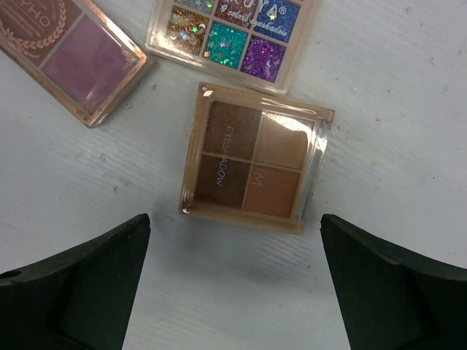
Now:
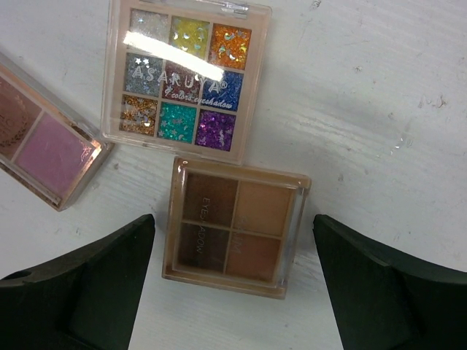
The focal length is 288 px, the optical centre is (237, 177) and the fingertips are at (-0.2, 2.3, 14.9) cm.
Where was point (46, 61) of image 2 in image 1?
out of view
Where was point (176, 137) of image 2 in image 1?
[221, 61]
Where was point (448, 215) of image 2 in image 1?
[465, 167]
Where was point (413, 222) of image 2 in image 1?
[437, 167]
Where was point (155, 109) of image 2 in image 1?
[204, 28]
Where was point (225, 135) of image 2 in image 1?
[272, 65]
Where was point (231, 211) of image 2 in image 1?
[253, 142]
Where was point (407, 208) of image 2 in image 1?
[434, 153]
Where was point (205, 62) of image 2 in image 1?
out of view
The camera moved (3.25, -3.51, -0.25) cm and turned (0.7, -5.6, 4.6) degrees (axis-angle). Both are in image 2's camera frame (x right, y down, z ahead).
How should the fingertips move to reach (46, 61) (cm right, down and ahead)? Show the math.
Same point in image 1: out of view, so can't triangulate
Depth by eye: about 13.9 cm
Right of the camera = (x - centre x) * depth / focal length = (46 - 237) * 13.9 / 288 = -9.2 cm
Down from the camera = (y - centre y) * depth / focal length = (61 - 177) * 13.9 / 288 = -5.6 cm
From the fingertips = (right, down, depth) - fingertips = (-9.2, -5.6, 13.9) - (-0.2, 2.3, 14.9) = (-9.0, -7.9, -1.0) cm
If I closed now, would that point be between the fingertips? no
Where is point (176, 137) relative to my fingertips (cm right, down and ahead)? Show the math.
Same point in image 1: (221, 61)
Lens distortion: small
Corrected for the turn = (221, 61) rotated by (-0.7, 5.6, -4.6) degrees = (240, 66)
Disparity in y = 66 - 137 = -71 px
Pixels from centre = 66 - 177 = -111 px
Depth = (focal length * move down - pixels from centre * move ahead) / disparity = (288 * (-3.51) - (-111) * (-0.25)) / (-71) = (-1010.88 - 27.75) / (-71) = -1038.63 / (-71) = 14.6 cm
Right of the camera = (x - centre x) * depth / focal length = (176 - 237) * 14.6 / 288 = -3.1 cm
Down from the camera = (y - centre y) * depth / focal length = (137 - 177) * 14.6 / 288 = -2.0 cm
From the fingertips = (right, down, depth) - fingertips = (-3.1, -2.0, 14.6) - (-0.2, 2.3, 14.9) = (-2.9, -4.3, -0.3) cm
If I closed now, would that point be between the fingertips? no
